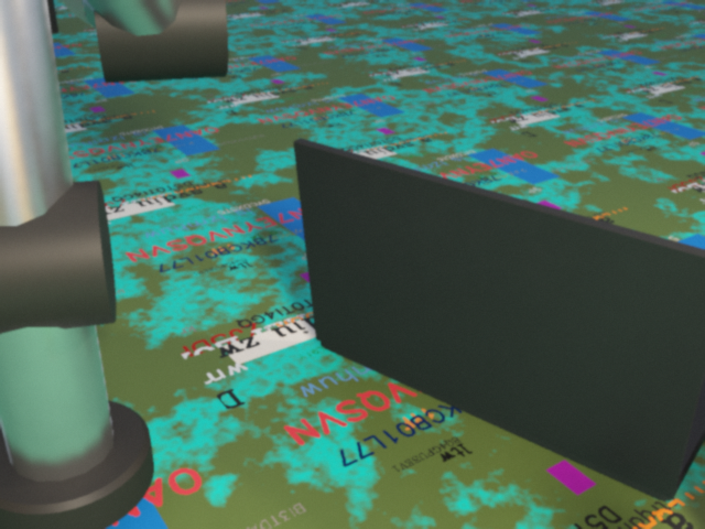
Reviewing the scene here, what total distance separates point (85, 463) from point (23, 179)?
20.2cm

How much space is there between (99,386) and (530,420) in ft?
1.046

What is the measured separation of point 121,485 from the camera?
52.2 centimetres

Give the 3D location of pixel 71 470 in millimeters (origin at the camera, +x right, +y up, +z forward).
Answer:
(-188, -137, 520)

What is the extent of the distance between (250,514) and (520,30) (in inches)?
69.14

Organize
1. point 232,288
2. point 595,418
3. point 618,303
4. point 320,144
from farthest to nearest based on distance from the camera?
1. point 232,288
2. point 320,144
3. point 595,418
4. point 618,303

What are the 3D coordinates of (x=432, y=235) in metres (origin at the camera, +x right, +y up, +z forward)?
(0.058, 0.021, 0.567)

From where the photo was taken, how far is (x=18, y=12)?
417 mm

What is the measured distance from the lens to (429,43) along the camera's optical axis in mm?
1873

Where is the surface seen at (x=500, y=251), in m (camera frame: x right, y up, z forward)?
(0.102, 0.009, 0.536)

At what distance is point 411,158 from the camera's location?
1174mm

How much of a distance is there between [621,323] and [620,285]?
29 millimetres

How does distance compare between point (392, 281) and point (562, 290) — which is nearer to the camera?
point (562, 290)

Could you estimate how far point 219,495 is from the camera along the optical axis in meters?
0.558

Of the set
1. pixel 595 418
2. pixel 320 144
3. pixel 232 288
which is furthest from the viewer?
pixel 232 288

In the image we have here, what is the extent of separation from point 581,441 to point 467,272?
0.500 ft

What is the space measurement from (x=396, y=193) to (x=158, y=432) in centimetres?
26.7

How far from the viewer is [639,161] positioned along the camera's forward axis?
1.176 meters

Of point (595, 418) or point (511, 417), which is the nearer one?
point (595, 418)

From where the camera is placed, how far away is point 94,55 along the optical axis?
1714mm

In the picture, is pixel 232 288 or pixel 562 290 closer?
pixel 562 290

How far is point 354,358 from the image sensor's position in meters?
0.701

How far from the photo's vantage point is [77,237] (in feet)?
1.460
